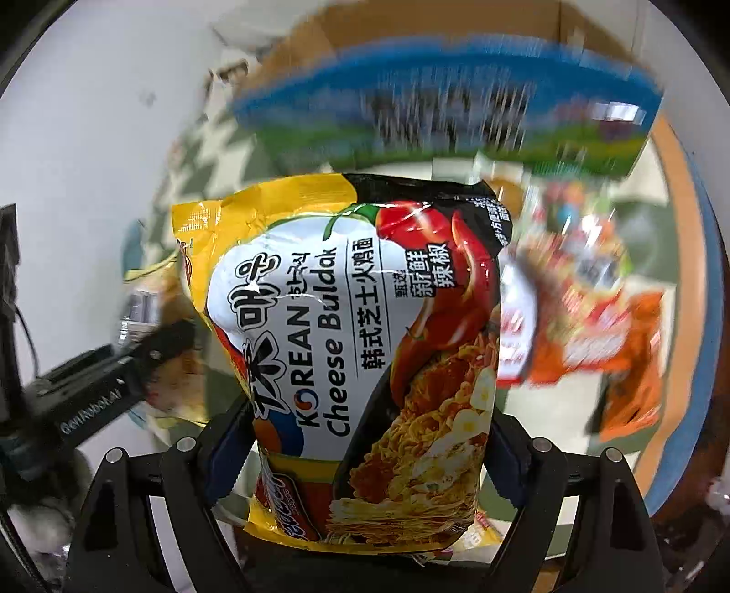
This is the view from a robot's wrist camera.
Question: please estimate depth for point (480, 373)
Measure in centimeters. Leave out the unit.
Answer: 7.5

Question: What depth would a depth sensor at the camera report for point (356, 325) in centimeters? Leave out the unit.
Answer: 7.4

Question: Next, the distance between point (356, 325) and point (213, 285). Measure in centimeters. Leave out the unit.
Answer: 4.8

Question: In three-dimensional space, how far apart are point (346, 453) and point (444, 456) in centimeters? Leave out the unit.
Answer: 3.0

Question: depth from camera for point (213, 285)
Measure in centimeters. Leave out the unit.
Answer: 8.1

Question: I'd like the distance from the camera to point (444, 456). Measure in centimeters. Leave out the unit.
Answer: 7.7

